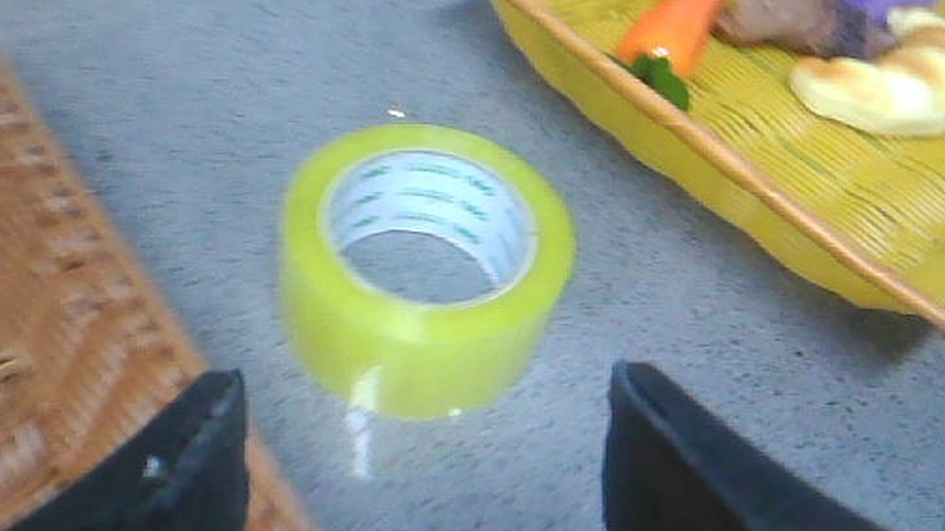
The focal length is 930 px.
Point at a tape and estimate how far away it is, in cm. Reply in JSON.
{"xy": [396, 354], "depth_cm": 31.3}
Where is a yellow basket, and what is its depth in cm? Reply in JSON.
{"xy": [898, 223], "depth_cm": 44.4}
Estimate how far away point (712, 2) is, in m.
0.488
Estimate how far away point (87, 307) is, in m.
0.279
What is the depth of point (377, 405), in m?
0.337
